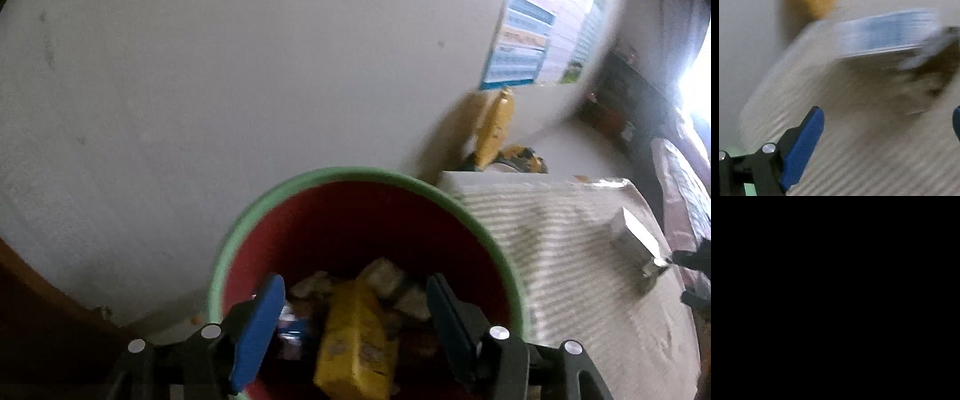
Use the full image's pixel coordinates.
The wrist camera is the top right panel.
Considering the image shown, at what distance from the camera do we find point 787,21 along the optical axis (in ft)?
2.044

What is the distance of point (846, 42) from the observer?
19.6cm

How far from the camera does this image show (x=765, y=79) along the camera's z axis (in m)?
0.324

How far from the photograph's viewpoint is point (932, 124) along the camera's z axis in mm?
168

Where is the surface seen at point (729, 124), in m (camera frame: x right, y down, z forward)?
(-0.374, 0.107, 0.567)

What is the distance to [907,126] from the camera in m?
0.181

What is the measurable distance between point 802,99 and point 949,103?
7.31 inches

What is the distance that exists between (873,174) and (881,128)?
5.1cm

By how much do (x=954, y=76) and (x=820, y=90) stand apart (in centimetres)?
16.3

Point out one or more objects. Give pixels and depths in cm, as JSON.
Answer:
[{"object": "blue-and-white packet", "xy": [890, 33], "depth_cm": 17.3}]

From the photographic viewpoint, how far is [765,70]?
62.5 cm

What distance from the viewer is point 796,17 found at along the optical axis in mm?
641

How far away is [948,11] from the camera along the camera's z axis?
0.182m

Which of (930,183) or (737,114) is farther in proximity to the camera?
(737,114)

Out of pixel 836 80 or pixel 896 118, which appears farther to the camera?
pixel 836 80

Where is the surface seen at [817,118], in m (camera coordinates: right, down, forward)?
(-0.013, 0.013, 0.115)

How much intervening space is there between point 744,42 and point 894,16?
50.9cm

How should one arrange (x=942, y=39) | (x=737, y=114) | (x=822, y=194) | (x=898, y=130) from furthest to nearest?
(x=737, y=114) → (x=822, y=194) → (x=898, y=130) → (x=942, y=39)
